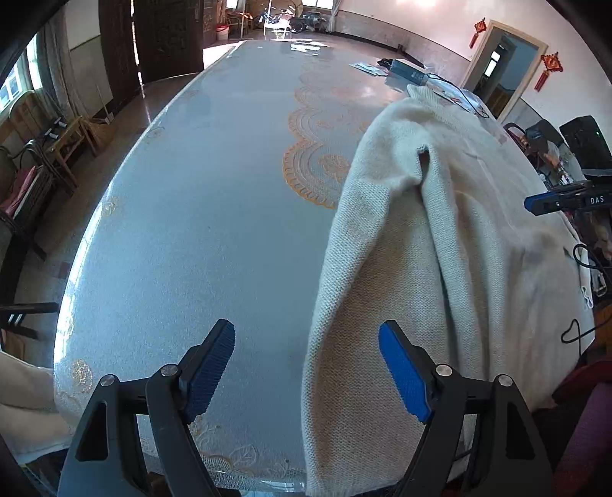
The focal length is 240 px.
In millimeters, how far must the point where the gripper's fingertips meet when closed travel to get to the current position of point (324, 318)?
12

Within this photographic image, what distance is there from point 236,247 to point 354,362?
115mm

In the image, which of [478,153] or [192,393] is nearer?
[192,393]

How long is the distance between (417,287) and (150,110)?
260.5 cm

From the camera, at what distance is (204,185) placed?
0.192 m

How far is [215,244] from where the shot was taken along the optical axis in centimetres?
16.8

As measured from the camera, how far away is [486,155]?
32.6 centimetres

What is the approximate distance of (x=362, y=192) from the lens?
0.180 meters

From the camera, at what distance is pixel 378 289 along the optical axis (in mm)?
162

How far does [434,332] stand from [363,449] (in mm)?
99

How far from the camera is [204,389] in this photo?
73 millimetres

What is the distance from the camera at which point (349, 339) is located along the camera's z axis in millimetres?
141

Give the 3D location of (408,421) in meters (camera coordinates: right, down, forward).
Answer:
(0.069, 0.110, 0.120)

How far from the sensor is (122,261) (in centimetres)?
14.9

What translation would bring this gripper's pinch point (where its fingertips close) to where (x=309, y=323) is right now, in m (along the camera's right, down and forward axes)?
(0.002, 0.008, 0.022)

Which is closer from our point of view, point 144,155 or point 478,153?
point 144,155

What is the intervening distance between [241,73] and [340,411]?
50.9cm

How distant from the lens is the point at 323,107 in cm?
28.2

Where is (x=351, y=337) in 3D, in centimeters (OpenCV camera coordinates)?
(2.9, 4.9, 14.2)

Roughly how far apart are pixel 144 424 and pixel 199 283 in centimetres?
11.4

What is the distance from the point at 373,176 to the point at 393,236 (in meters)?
0.057

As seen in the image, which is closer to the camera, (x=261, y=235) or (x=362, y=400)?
(x=362, y=400)

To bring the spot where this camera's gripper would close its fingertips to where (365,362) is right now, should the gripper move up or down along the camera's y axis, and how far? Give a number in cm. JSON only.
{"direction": "down", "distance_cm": 3.1}

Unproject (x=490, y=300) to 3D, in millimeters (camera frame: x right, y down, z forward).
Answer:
(170, 38, 165)

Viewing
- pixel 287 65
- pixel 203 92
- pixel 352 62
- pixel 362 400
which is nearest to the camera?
pixel 362 400

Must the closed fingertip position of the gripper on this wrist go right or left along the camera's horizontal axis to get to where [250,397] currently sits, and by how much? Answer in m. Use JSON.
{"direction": "left", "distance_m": 0.034}

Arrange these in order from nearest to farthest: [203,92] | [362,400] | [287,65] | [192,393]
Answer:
[192,393] < [362,400] < [203,92] < [287,65]
